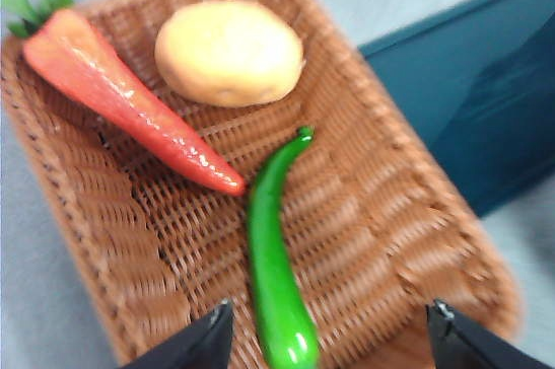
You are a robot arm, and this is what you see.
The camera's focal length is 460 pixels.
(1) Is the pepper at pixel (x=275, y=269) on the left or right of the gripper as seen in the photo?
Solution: Left.
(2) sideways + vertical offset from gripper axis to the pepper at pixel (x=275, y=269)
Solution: Left: 0.032 m, then down: 0.045 m.
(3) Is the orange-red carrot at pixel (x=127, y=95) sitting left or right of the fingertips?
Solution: Left.
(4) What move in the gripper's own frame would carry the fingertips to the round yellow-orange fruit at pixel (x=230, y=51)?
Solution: Left: 0.060 m, then up: 0.072 m, then forward: 0.176 m.
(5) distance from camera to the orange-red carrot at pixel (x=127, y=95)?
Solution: About 0.260 m.
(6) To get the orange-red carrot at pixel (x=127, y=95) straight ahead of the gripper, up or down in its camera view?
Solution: Up.
